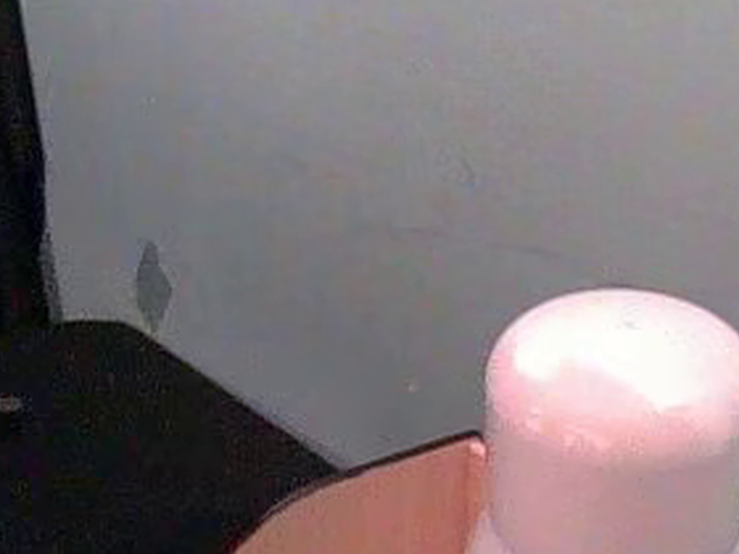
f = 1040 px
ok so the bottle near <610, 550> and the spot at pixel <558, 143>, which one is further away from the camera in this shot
the spot at pixel <558, 143>

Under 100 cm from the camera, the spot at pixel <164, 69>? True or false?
True

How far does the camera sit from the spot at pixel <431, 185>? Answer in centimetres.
The spot at pixel <431, 185> sits about 54.6 cm away.

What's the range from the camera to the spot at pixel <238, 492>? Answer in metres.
Somewhere near 0.650 m.

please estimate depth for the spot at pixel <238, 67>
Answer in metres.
It's roughly 0.694 m from the lens.

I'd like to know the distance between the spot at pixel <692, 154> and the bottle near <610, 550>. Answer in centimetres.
Estimated: 31.3 cm.

